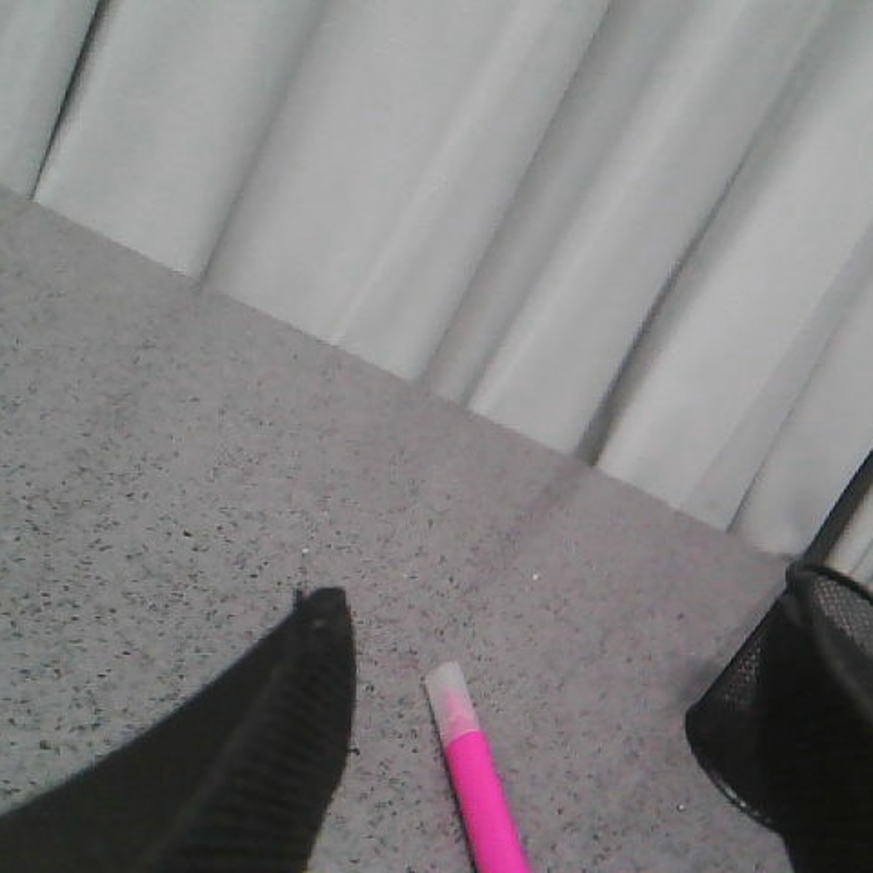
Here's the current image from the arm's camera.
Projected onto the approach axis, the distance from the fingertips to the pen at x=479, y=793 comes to 14.9 cm.
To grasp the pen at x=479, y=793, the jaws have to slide left.
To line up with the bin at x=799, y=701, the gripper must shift right.
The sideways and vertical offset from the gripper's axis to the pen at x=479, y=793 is 2.7 cm to the left and 16.6 cm down.
